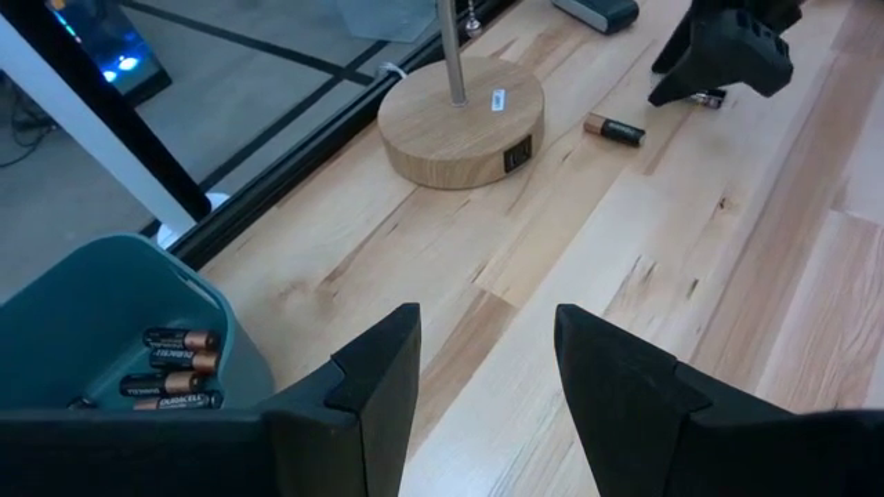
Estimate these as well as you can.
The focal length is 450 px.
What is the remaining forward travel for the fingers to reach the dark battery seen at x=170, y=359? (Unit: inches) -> 5.8 inches
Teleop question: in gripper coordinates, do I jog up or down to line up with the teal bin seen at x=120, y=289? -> Down
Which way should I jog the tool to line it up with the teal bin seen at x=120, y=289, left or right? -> Left
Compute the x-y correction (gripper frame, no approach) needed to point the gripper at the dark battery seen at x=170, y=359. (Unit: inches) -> 7.4 inches left, then 4.2 inches down
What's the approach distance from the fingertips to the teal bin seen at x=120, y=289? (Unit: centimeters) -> 15.9 centimeters
